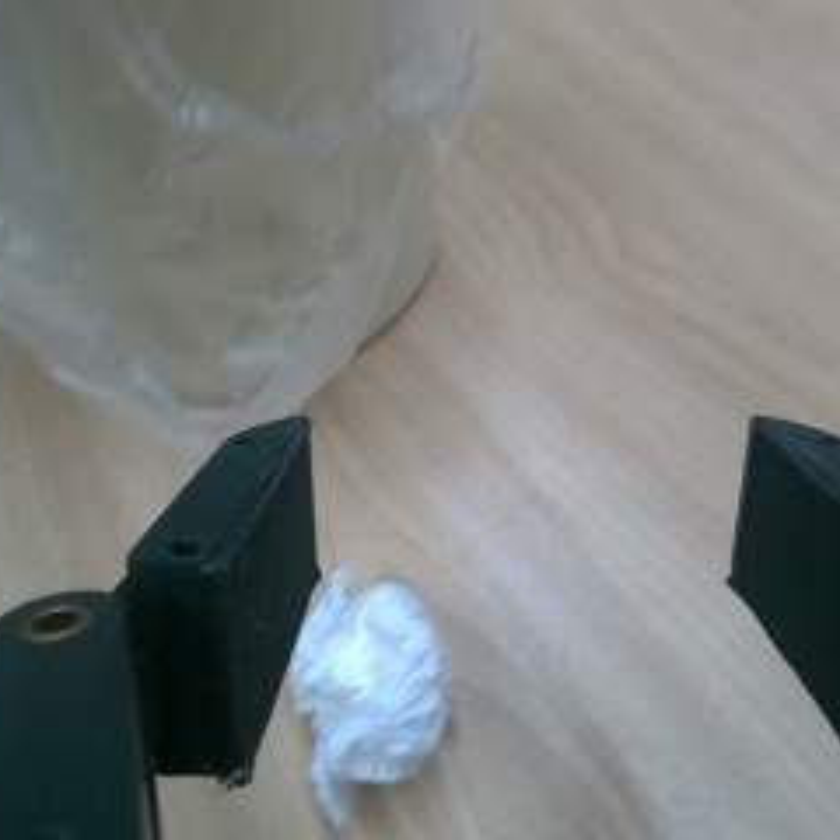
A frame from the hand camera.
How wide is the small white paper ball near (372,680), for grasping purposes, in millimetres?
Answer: roughly 32 millimetres
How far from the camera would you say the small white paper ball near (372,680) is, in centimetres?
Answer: roughly 14.6 centimetres
